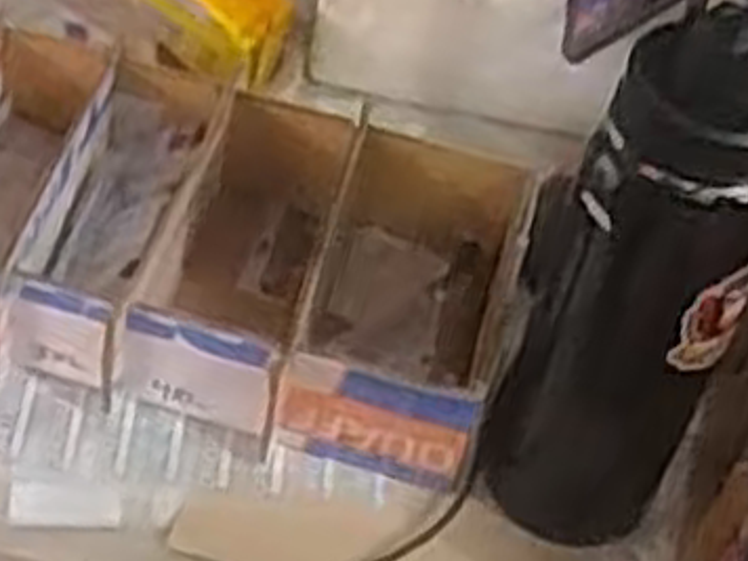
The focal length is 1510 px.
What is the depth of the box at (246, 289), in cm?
74.0
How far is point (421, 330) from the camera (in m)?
0.695
